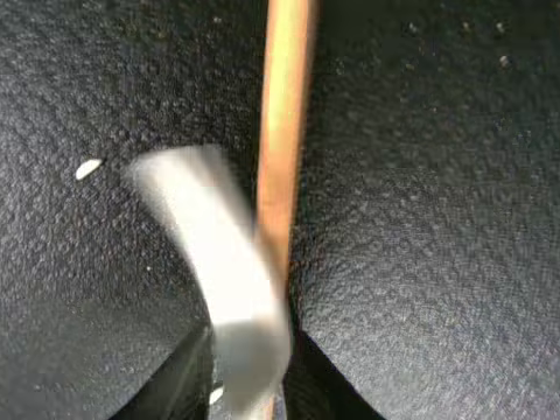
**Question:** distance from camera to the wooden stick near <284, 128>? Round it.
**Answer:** 7 centimeters

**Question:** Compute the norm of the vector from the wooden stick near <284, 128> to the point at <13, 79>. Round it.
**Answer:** 6 centimeters

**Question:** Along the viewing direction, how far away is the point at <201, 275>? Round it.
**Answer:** 8 centimeters

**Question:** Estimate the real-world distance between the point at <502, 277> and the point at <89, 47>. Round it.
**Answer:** 10 centimeters

